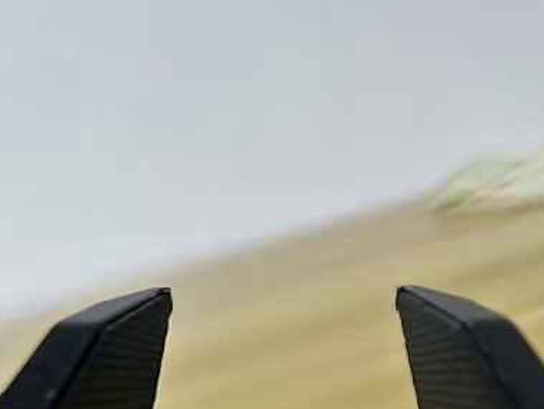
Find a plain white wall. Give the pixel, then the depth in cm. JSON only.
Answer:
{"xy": [237, 19], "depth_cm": 54.1}

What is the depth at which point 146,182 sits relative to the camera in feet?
1.864

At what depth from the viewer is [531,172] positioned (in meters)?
0.554

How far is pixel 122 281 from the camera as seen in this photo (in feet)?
1.854

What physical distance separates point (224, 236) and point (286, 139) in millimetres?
154

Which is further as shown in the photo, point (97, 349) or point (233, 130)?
point (233, 130)

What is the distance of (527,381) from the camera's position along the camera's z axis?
59 millimetres

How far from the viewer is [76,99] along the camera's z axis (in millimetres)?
536

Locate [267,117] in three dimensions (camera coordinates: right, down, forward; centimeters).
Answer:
(-0.6, -11.0, 56.9)

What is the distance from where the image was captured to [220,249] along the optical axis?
1.949 ft

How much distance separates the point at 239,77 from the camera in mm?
555

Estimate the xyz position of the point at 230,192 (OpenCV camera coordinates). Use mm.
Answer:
(-56, -15, 583)

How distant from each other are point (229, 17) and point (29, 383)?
54.1cm

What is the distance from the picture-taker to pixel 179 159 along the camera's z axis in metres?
0.568

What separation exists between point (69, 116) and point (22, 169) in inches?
3.53

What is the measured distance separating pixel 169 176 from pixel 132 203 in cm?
6.1

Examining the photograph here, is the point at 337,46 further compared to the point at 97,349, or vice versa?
the point at 337,46
